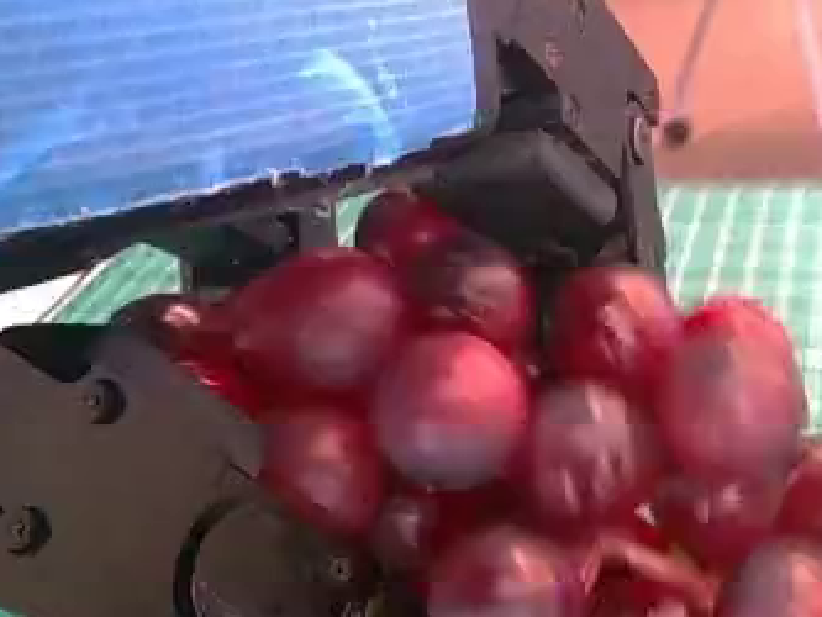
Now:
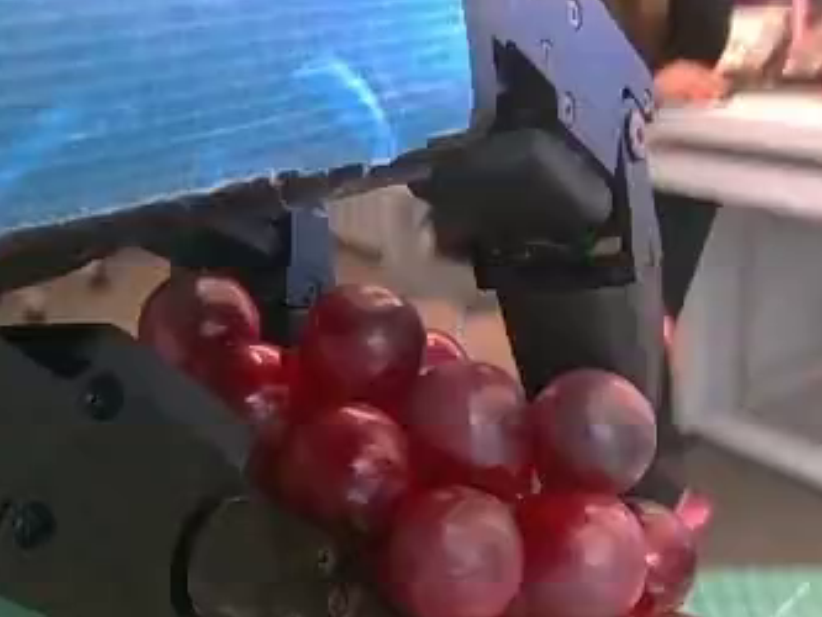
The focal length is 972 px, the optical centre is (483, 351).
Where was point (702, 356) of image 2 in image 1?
out of view
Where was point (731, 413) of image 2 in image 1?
out of view
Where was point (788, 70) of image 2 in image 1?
out of view
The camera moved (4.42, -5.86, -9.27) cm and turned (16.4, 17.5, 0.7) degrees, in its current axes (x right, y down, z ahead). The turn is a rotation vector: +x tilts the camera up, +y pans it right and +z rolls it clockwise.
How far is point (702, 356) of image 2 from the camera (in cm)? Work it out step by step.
Same point in image 1: out of view, so can't triangulate
Depth ≈ 221.1 cm
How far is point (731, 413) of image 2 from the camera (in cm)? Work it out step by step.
Same point in image 1: out of view, so can't triangulate
Depth ≈ 222.5 cm
